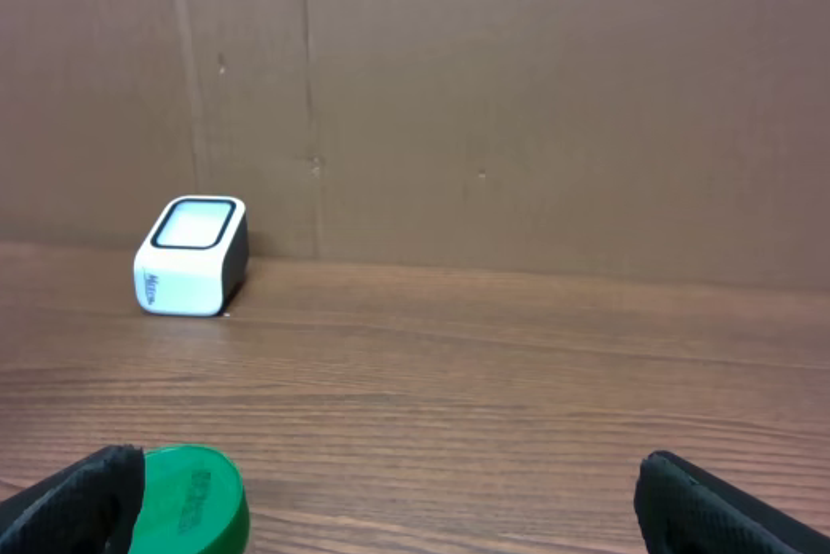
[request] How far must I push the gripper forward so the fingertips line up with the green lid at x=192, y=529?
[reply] Roughly 5.3 cm ahead of the tips.
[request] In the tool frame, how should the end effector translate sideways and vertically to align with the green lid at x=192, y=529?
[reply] Move 6.8 cm to the left and 7.8 cm down.
